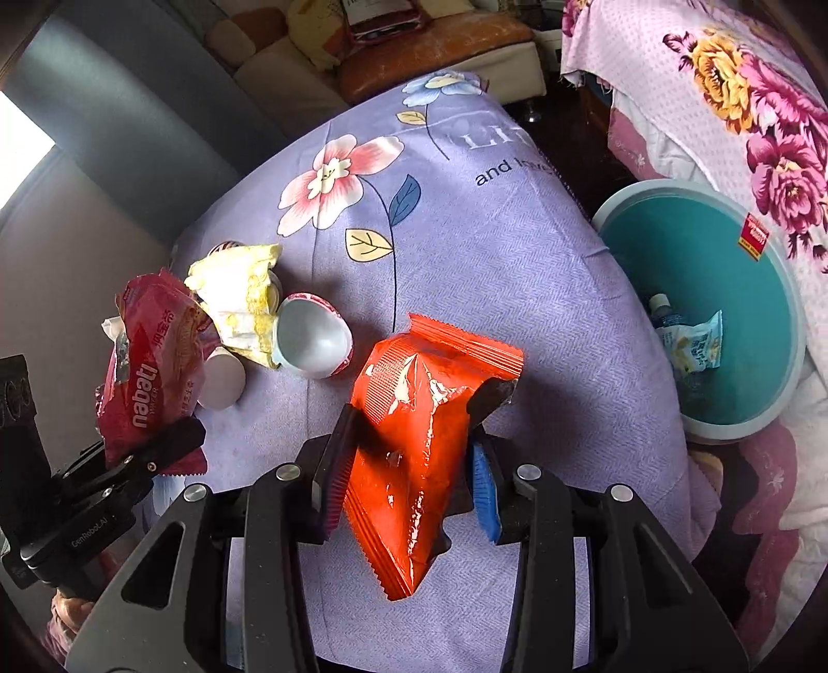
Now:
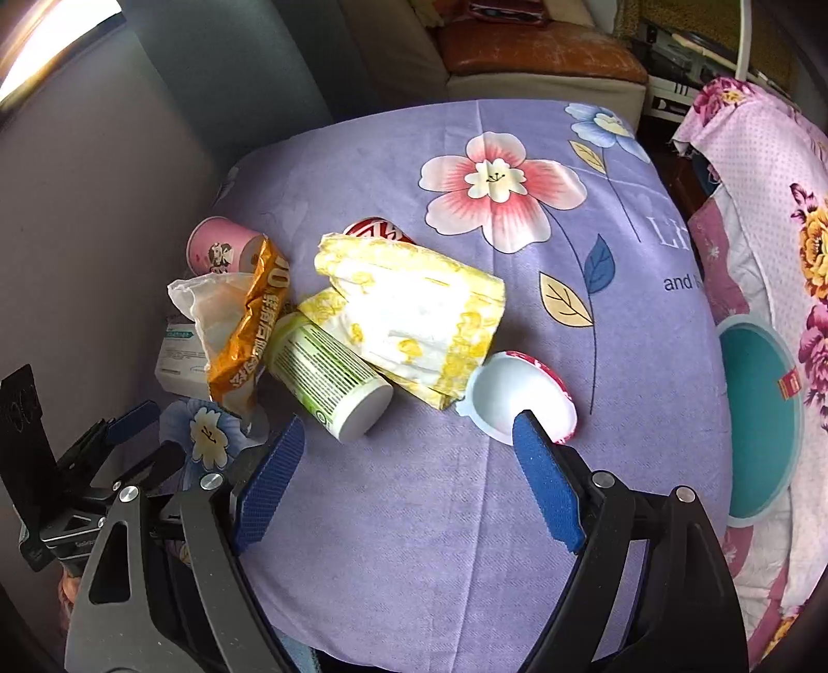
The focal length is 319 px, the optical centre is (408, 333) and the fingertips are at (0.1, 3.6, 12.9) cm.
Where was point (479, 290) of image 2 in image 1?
[258, 258]
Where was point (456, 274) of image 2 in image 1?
[247, 253]
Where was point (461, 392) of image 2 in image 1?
[273, 345]
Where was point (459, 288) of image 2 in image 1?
[247, 262]
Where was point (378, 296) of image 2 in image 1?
[209, 291]
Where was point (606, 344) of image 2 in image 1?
[408, 262]
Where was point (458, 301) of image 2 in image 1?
[245, 271]
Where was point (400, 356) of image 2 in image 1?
[229, 329]
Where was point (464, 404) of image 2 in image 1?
[275, 353]
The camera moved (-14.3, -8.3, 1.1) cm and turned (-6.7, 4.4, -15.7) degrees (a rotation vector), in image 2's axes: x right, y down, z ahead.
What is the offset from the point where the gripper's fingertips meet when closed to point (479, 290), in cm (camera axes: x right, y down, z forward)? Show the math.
In image 1: (258, 258)
Lens distortion: too large to triangulate
Depth ~ 17.7 cm
Right of the camera = (x - centre x) * depth / focal length = (479 - 408) * 17.7 / 319 = 3.9 cm
Down from the camera = (y - centre y) * depth / focal length = (290 - 333) * 17.7 / 319 = -2.4 cm
From the fingertips = (right, down, depth) - fingertips = (3.9, -2.4, 17.7) - (0.1, 3.6, 12.9) = (3.8, -6.0, 4.8) cm
Between the fingers? no
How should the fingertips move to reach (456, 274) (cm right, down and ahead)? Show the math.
In image 1: (247, 253)
Lens distortion: too large to triangulate
Depth ~ 18.3 cm
Right of the camera = (x - centre x) * depth / focal length = (456 - 408) * 18.3 / 319 = 2.8 cm
Down from the camera = (y - centre y) * depth / focal length = (274 - 333) * 18.3 / 319 = -3.4 cm
From the fingertips = (right, down, depth) - fingertips = (2.8, -3.4, 18.3) - (0.1, 3.6, 12.9) = (2.7, -7.0, 5.4) cm
Between the fingers? no
